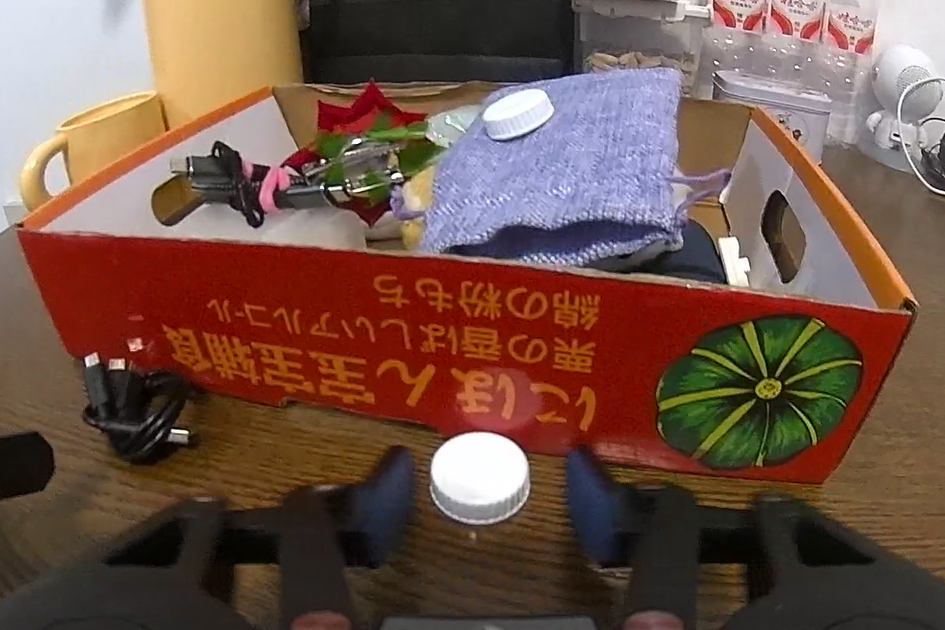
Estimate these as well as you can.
Taking the red cardboard box at [761, 380] as reference, does the white bottle cap at [478, 473] lie to the right or left of it in the picture? -> left
In the image, to move the white bottle cap at [478, 473] to the purple cloth at [579, 190], is the direction down or up? -> up
right or left: where does the purple cloth at [579, 190] have to go to get to the red cardboard box at [761, 380]? -> right
Is the white bottle cap at [478, 473] narrow enough to fit between gripper fingers that open to 0.05 m? Reply YES or NO. -> YES
